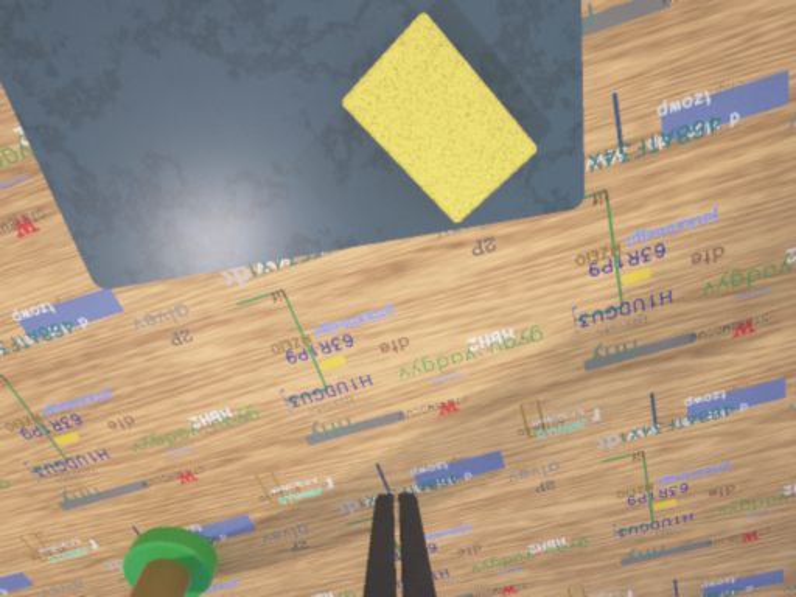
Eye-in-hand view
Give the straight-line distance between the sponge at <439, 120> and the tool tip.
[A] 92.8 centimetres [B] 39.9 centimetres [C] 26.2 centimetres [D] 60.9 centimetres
C
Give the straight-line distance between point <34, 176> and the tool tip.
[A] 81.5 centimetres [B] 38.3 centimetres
B
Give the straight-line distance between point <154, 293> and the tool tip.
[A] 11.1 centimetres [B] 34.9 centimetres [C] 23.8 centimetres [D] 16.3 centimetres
B
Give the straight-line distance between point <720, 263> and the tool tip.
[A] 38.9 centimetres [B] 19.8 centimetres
A
